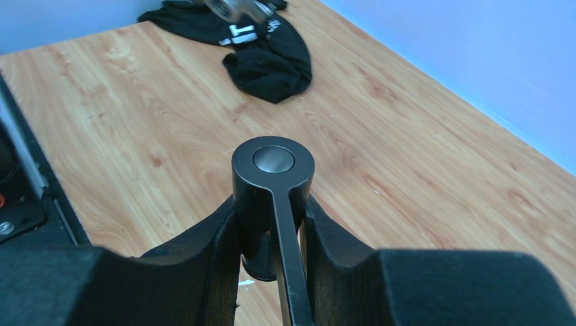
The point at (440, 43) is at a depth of 0.626 m.
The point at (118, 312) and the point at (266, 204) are 0.060 m apart.
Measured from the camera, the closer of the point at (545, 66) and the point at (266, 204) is the point at (266, 204).
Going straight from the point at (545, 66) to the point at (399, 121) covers 0.264 m.
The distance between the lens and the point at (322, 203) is 0.424 m.
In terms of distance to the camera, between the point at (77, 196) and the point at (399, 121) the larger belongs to the point at (399, 121).
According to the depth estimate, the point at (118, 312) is 0.043 m from the camera.
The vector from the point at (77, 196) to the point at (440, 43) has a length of 0.719 m.
